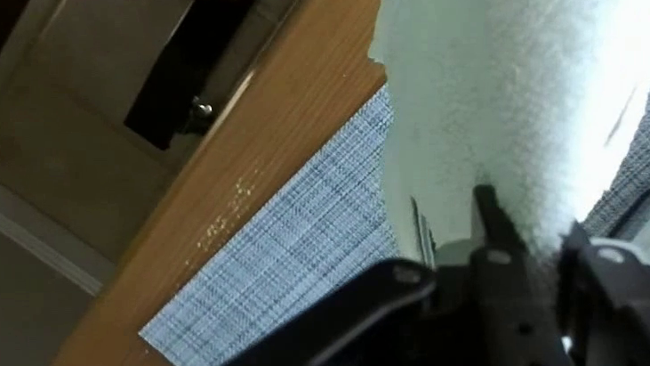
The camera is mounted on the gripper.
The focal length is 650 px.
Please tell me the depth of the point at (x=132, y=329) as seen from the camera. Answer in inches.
19.6 inches
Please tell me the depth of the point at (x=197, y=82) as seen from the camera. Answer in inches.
41.3 inches
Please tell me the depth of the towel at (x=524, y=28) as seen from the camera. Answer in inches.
6.2 inches
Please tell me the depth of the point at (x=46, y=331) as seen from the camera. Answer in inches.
39.9 inches
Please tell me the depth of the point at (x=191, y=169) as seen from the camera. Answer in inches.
18.1 inches
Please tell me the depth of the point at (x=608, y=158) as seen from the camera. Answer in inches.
6.3 inches
